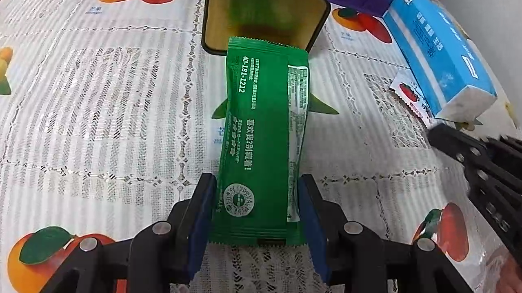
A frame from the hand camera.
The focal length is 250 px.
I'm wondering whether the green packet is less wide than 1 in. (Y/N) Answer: N
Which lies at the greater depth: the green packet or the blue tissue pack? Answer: blue tissue pack
